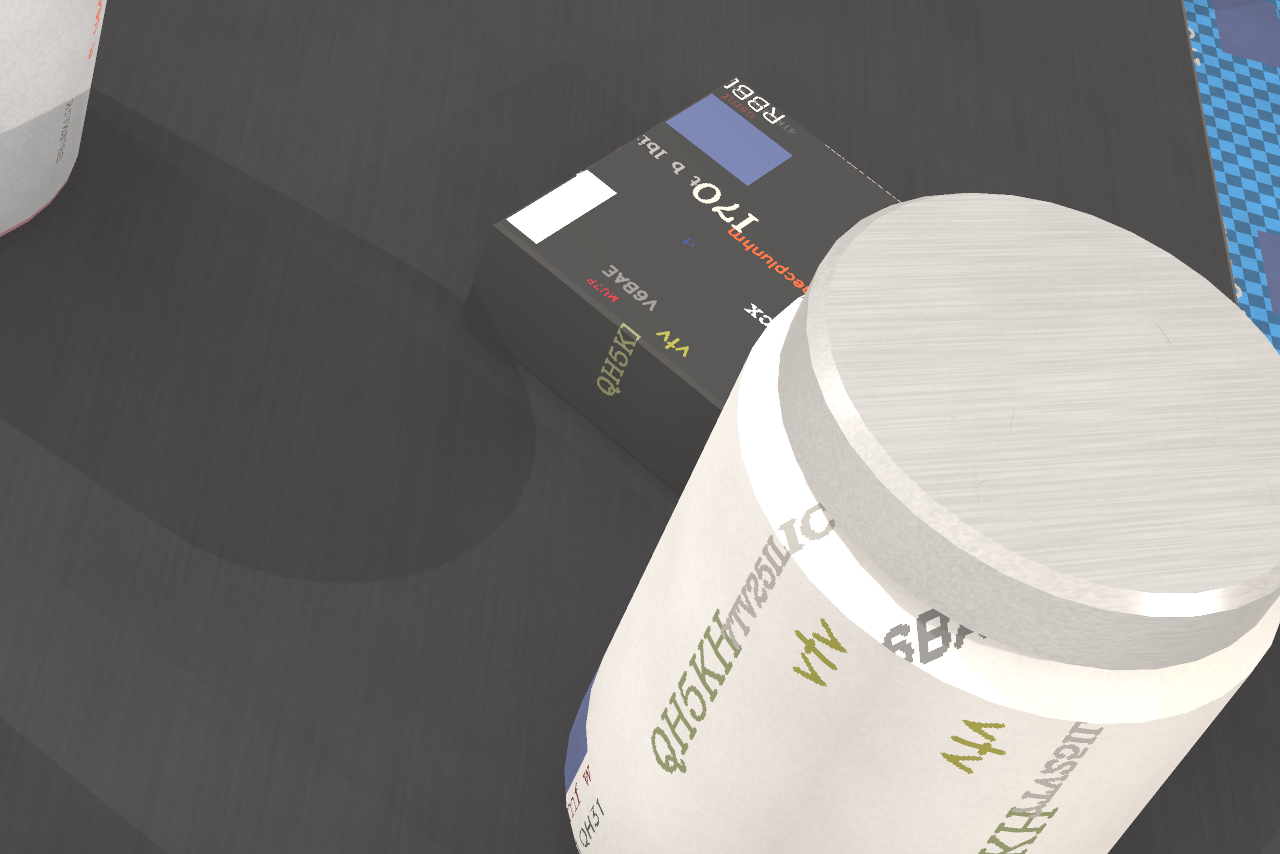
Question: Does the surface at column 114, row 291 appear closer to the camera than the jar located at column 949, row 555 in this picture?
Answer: nope

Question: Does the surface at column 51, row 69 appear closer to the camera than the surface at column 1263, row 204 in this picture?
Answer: yep

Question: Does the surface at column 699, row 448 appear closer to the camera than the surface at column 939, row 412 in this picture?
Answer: nope

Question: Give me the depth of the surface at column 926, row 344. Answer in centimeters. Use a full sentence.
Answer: The camera sees the surface at column 926, row 344 at a depth of 31.8 cm.

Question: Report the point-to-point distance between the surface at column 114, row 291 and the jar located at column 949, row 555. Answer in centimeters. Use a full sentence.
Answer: The direct distance between the surface at column 114, row 291 and the jar located at column 949, row 555 works out to 19.0 cm.

